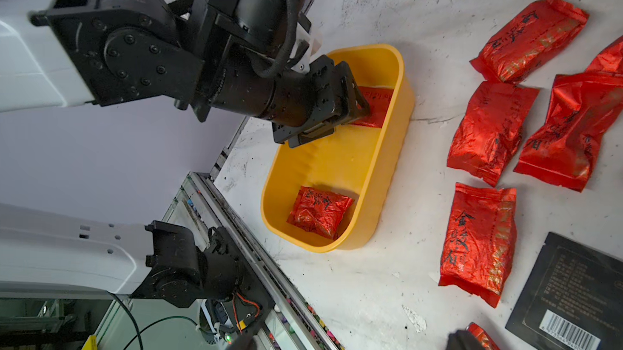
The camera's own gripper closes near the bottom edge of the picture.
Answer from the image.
Teleop check: in the wrist view, should I jog up or down to line up with the red tea bag @ (532, 38), and how far?
[a] 8.2 centimetres up
[b] 8.2 centimetres down
a
I want to know the distance between the gripper fingertips and the shallow yellow plastic storage box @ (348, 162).
[a] 31.9 centimetres
[b] 15.7 centimetres
a
Estimate how far from the lens the red tea bag @ (532, 38) is.
[a] 13.1 centimetres
[b] 28.7 centimetres
b
Tell me the sideways distance I'd have to cover to line up with the red tea bag @ (532, 38).
[a] 18.0 centimetres to the right
[b] 18.0 centimetres to the left
a
